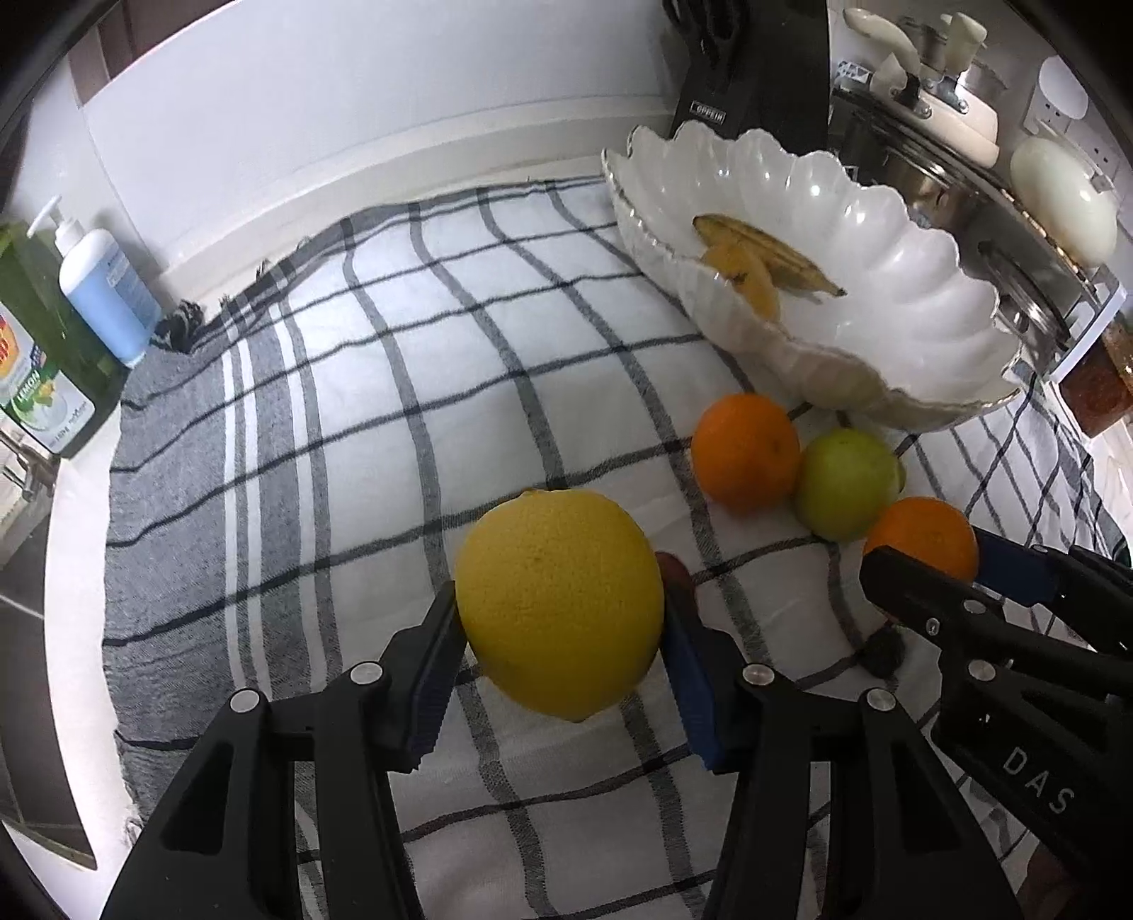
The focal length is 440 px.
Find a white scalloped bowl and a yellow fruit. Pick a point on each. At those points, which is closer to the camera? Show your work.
White scalloped bowl: at (914, 352), depth ≈ 21.3 cm
Yellow fruit: at (560, 595), depth ≈ 9.0 cm
Comparison: 9.0 < 21.3
Closer to the camera: yellow fruit
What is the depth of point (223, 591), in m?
0.158
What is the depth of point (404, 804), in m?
0.122
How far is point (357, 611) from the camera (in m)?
0.158
